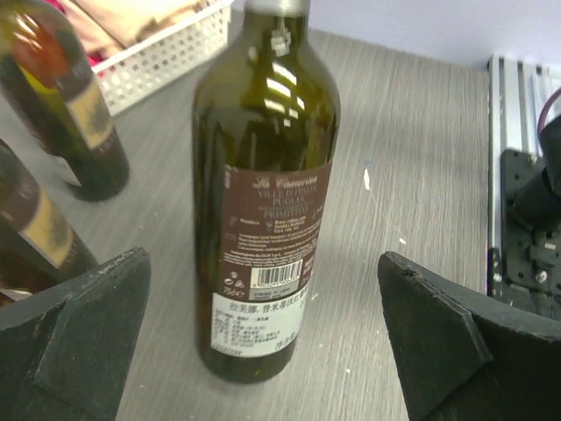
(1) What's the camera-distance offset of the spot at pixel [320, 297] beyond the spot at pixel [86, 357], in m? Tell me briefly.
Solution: 0.295 m, approximately.
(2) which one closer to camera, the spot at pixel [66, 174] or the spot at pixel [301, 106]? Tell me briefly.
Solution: Looks like the spot at pixel [301, 106].
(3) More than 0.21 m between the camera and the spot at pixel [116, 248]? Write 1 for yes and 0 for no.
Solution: 1
